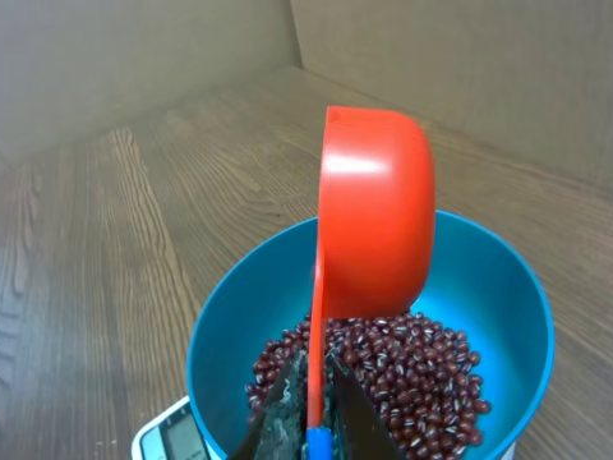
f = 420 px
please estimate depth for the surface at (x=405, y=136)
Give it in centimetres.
~9.9 cm
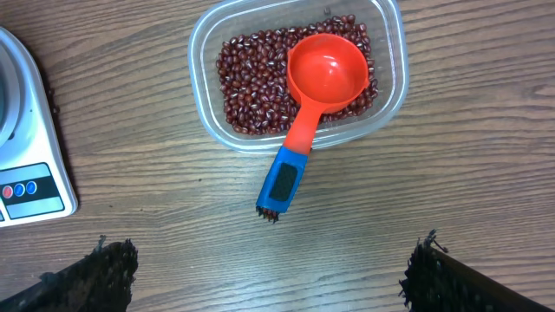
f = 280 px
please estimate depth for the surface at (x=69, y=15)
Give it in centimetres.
~29.4 cm
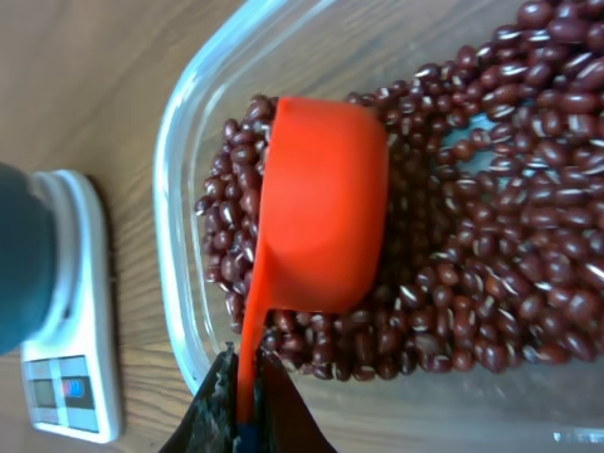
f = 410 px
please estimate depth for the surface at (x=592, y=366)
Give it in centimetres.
~12.3 cm
